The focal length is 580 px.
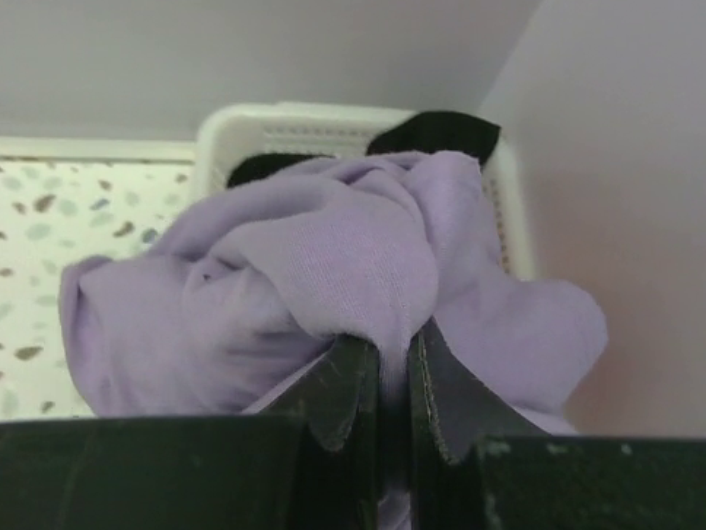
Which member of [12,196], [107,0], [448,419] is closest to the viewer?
[448,419]

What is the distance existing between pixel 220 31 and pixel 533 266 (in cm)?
30.7

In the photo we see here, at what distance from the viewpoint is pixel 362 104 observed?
539 mm

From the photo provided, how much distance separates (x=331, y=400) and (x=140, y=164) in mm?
523

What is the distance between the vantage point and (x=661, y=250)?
30.7 centimetres

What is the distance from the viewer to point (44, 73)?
477 mm

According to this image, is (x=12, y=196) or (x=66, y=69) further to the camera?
(x=12, y=196)

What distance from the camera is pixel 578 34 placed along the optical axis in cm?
38.3

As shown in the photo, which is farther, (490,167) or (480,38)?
(490,167)

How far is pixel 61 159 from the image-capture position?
1.800 ft

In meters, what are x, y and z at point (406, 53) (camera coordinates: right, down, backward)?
(0.045, -0.178, -0.477)

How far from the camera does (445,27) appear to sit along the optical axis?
0.452 meters

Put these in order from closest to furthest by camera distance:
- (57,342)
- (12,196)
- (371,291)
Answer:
(371,291)
(57,342)
(12,196)

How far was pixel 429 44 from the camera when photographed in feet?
1.539

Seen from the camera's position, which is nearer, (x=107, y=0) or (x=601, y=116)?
(x=601, y=116)

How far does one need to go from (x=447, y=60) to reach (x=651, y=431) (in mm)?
334

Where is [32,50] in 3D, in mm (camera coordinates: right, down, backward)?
(-244, -164, -451)

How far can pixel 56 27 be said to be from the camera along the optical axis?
43.0 centimetres

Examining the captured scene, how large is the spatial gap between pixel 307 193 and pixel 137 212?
0.413 metres

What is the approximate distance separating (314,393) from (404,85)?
1.530 feet

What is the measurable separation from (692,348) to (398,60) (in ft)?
1.068

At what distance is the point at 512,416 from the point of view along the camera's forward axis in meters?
0.079

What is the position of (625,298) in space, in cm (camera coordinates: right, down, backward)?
(16.8, 2.1, -34.2)
